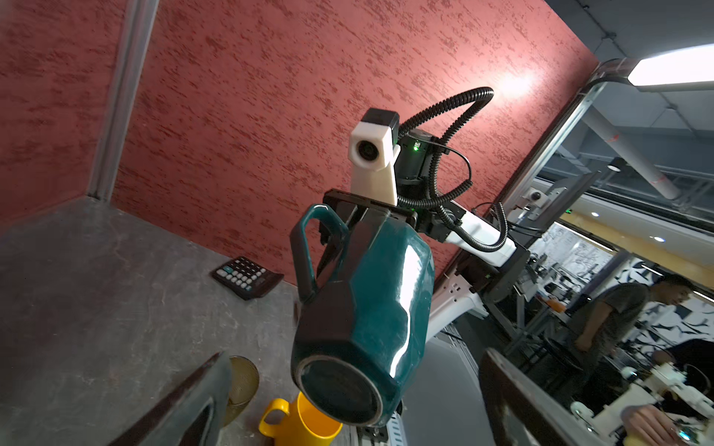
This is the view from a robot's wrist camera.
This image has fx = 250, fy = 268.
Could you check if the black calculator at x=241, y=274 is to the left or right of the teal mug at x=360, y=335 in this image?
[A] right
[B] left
B
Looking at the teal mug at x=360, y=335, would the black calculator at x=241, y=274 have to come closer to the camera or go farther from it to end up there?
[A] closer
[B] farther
A
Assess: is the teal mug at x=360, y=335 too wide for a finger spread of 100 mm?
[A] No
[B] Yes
A
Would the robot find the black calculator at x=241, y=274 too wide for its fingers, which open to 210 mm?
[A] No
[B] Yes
A
